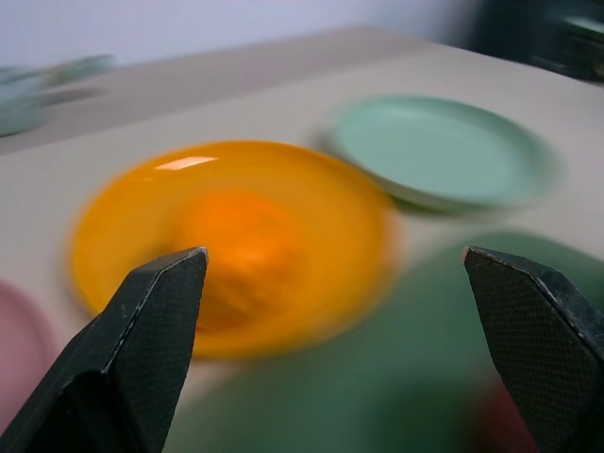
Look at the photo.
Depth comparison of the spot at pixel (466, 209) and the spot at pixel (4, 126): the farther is the spot at pixel (4, 126).
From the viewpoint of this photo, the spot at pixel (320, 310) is 20 cm away.
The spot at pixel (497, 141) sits 36 cm from the camera.
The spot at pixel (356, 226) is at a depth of 26 cm.
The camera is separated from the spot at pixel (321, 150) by 35 cm.
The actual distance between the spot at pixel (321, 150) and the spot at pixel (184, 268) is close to 27 cm.
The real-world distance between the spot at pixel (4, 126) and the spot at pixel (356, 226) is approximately 36 cm.
